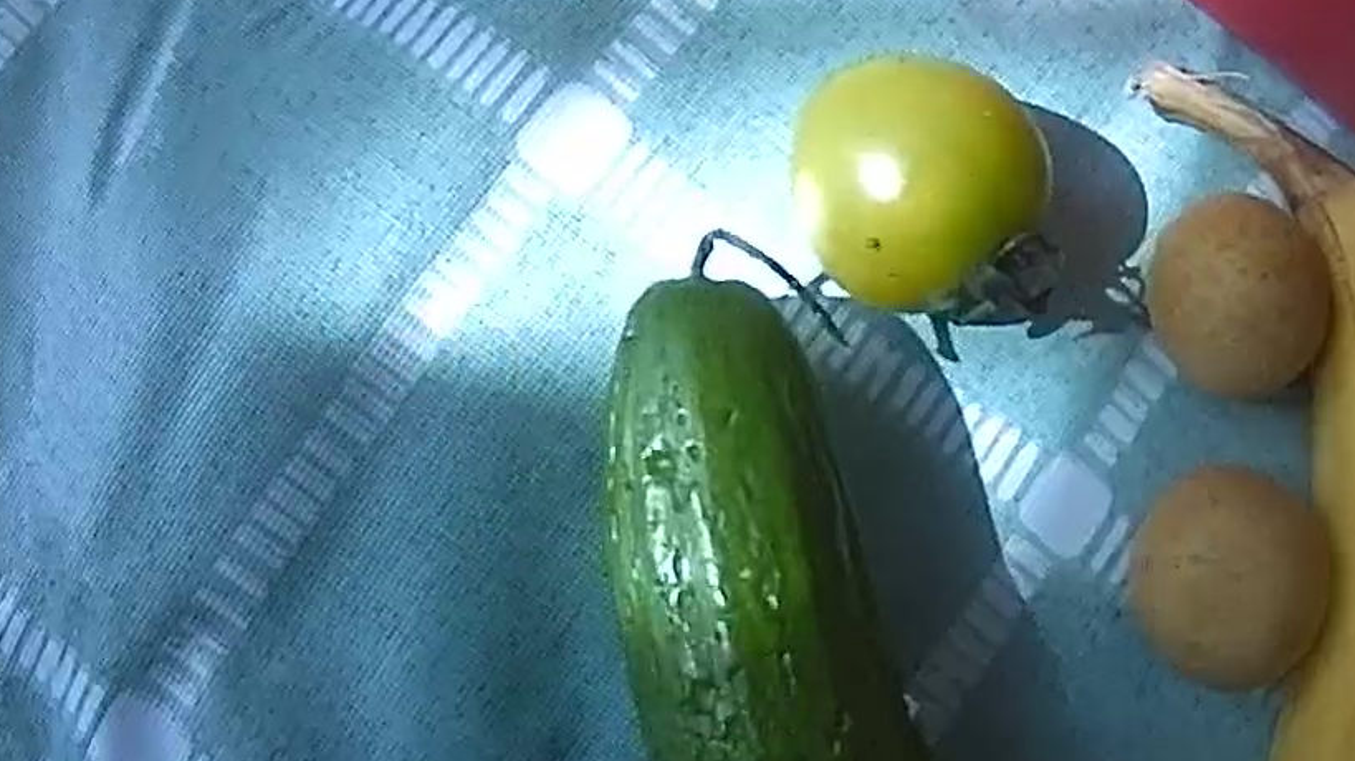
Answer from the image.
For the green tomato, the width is 3.2 cm.
